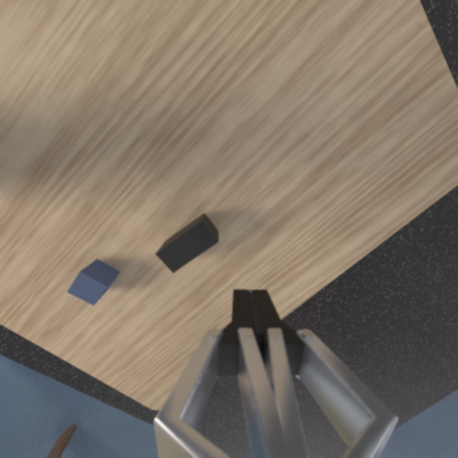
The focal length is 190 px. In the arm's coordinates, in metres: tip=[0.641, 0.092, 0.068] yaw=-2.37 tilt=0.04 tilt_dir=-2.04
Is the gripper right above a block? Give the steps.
Block: at (188, 243)
Going straight down, the gripper lands at: (235, 245)
Gap right in the picture ≈ -0.049 m
Gap up in the picture ≈ 0.017 m
Picture right, in the arm's axes = (cos(yaw), sin(yaw)) = (cos(-2.37), sin(-2.37)) = (-0.717, -0.697)
Picture up, in the arm's axes = (-sin(yaw), cos(yaw)) = (0.697, -0.717)
Move = gap right × picture right + gap up × picture up = -0.049 × (-0.717, -0.697) + 0.017 × (0.697, -0.717) = (0.047, 0.022) m
New position = tip + move = (0.641, 0.092) + (0.047, 0.022) = (0.688, 0.114) m
Distance to move = √(0.047² + 0.022²) = 0.052 m
Lined up (within 0.02 m)? 0.052 ≥ 0.02, so no
